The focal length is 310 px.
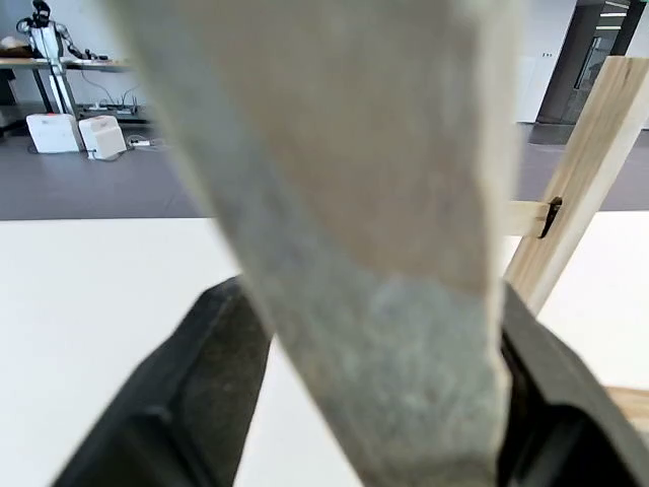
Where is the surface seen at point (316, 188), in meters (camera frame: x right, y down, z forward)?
(-0.003, -0.011, 0.047)

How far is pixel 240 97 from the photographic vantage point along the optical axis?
0.143 feet

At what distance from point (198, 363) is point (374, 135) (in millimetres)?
50

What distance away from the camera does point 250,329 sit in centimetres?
7.4

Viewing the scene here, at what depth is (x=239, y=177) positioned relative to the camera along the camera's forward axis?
1.85 inches

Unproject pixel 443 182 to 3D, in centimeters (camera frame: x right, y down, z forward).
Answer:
(1.6, -1.2, 4.7)

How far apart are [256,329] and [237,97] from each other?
0.053 metres

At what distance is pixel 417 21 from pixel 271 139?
0.080 feet

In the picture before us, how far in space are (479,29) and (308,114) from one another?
0.025 meters

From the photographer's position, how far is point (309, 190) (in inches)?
1.86

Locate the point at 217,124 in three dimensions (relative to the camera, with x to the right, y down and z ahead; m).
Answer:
(-0.017, -0.020, 0.045)

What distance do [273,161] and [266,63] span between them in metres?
0.013

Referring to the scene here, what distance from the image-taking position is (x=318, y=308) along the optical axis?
55 millimetres

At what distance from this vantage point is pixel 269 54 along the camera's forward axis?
0.042m

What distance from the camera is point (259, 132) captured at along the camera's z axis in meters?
0.045

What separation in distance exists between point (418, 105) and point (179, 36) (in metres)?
0.034

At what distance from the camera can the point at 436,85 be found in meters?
0.042

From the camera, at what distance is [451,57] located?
4.1cm
